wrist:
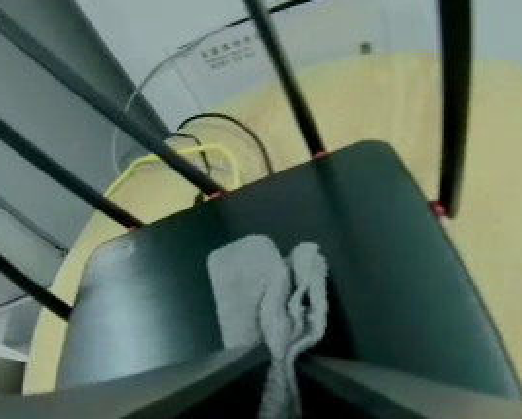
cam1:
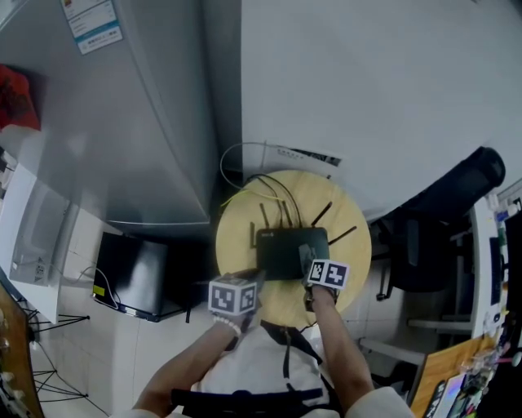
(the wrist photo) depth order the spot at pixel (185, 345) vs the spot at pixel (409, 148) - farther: The spot at pixel (409, 148).
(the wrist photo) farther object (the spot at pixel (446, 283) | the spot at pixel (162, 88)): The spot at pixel (162, 88).
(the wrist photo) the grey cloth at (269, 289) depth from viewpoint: 0.12 meters.
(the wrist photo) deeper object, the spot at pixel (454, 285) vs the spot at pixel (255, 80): The spot at pixel (255, 80).
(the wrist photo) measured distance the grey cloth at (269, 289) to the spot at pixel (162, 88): 0.48 meters.
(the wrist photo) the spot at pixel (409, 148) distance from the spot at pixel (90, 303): 0.28 meters.
